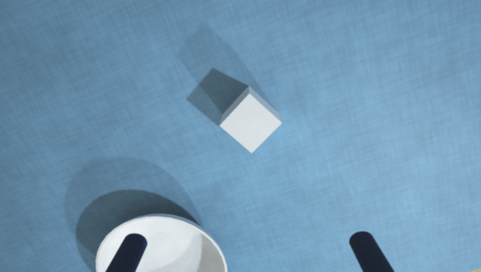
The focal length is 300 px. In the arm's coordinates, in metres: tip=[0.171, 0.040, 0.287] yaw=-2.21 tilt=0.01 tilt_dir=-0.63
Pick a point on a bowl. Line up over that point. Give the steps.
Bowl: at (166, 245)
Spot straight below the gripper: (245, 115)
Error right in the image ≈ -0.119 m
Error up in the image ≈ -0.209 m
Image right, in the arm's axes = (cos(yaw), sin(yaw)) = (cos(-2.21), sin(-2.21)) = (-0.597, -0.803)
Image up, in the arm's axes = (-sin(yaw), cos(yaw)) = (0.803, -0.597)
Move = error right · image right + error up · image up = -0.119 · (-0.597, -0.803) + (-0.209) · (0.803, -0.597) = (-0.097, 0.220) m
Goal = tip + move = (0.171, 0.040) + (-0.097, 0.220) = (0.074, 0.260) m
Distance to move = √((-0.097)² + 0.220²) = 0.240 m
Lined up before moving (within 0.02 m)? 0.240 ≥ 0.02, so no
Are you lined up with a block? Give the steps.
Block: at (250, 119)
Spot straight below the gripper: (245, 115)
Error right in the image ≈ 0.005 m
Error up in the image ≈ -0.005 m
Image right, in the arm's axes = (cos(yaw), sin(yaw)) = (cos(-2.21), sin(-2.21)) = (-0.597, -0.803)
Image up, in the arm's axes = (-sin(yaw), cos(yaw)) = (0.803, -0.597)
Move = error right · image right + error up · image up = 0.005 · (-0.597, -0.803) + (-0.005) · (0.803, -0.597) = (-0.007, -0.001) m
Goal = tip + move = (0.171, 0.040) + (-0.007, -0.001) = (0.164, 0.039) m
Distance to move = √((-0.007)² + (-0.001)²) = 0.007 m
Lined up (within 0.02 m)? 0.007 < 0.02, so yes
